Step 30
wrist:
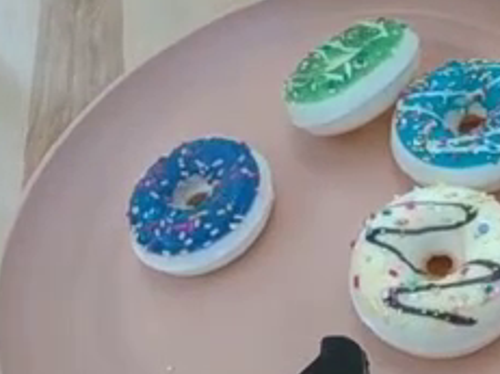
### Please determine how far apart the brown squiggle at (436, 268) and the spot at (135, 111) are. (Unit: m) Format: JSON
{"result_m": 0.14}

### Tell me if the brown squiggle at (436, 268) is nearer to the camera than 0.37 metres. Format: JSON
{"result": true}

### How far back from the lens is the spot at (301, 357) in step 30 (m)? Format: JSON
{"result_m": 0.20}

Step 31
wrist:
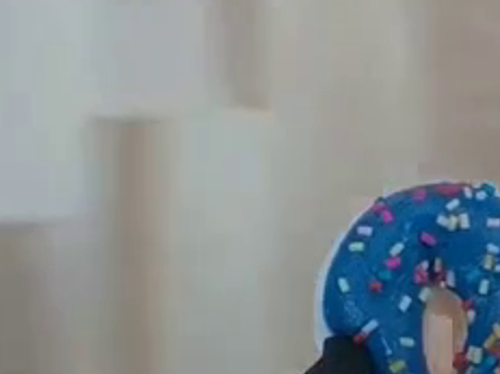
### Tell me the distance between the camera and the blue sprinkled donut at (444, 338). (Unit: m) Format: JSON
{"result_m": 0.10}

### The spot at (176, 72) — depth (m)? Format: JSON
{"result_m": 0.20}

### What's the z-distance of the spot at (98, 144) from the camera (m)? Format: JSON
{"result_m": 0.20}

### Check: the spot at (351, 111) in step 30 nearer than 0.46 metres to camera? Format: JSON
{"result": true}

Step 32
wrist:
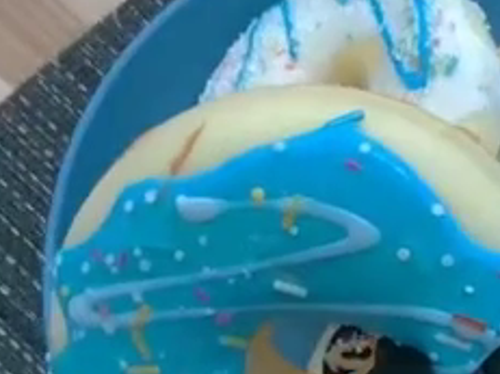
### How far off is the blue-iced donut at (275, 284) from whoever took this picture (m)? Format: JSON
{"result_m": 0.10}

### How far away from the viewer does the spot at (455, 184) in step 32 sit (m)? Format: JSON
{"result_m": 0.10}

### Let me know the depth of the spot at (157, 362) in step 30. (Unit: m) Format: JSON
{"result_m": 0.21}

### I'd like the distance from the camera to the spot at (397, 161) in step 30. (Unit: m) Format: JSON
{"result_m": 0.21}

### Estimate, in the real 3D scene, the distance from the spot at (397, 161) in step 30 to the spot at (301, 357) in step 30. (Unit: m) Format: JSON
{"result_m": 0.07}

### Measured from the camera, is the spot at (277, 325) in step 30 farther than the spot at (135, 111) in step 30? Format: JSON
{"result": false}

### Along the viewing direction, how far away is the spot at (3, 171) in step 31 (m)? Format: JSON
{"result_m": 0.21}

